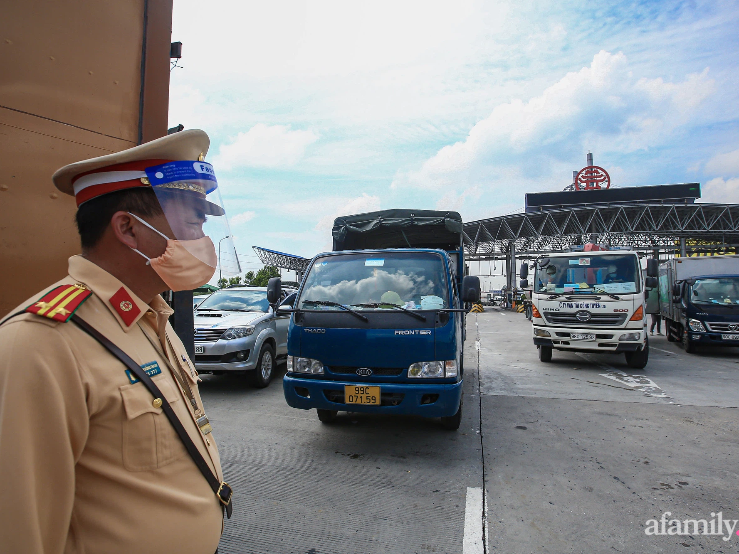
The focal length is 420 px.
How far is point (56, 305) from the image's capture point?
97 cm

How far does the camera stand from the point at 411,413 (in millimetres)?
3821

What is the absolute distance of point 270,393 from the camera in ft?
20.9

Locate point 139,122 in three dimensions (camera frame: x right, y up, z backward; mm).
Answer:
(-1295, 869, -2381)

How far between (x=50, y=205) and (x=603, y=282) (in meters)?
8.67

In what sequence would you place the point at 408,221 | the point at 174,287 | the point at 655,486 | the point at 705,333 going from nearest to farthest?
1. the point at 174,287
2. the point at 655,486
3. the point at 408,221
4. the point at 705,333

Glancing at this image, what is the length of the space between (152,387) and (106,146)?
166 cm

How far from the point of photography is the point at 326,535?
2.71m

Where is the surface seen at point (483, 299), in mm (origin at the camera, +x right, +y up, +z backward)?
(13084, -2579, -47676)

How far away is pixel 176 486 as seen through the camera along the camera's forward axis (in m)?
1.13

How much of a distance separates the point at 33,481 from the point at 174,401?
37 centimetres

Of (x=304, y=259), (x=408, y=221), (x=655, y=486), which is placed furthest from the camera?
(x=304, y=259)

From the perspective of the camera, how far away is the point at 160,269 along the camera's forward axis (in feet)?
4.24

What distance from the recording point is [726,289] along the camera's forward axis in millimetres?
9658

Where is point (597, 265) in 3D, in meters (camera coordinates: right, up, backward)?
(4.60, 0.23, -8.37)

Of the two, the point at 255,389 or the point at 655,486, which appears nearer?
the point at 655,486

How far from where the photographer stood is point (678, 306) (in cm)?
1113

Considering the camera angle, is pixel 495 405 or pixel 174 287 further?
pixel 495 405

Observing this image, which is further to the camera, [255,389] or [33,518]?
[255,389]

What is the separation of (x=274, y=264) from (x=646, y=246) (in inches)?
1376

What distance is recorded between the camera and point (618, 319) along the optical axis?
7679mm

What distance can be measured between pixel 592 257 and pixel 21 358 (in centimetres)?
928

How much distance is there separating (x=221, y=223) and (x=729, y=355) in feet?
41.0
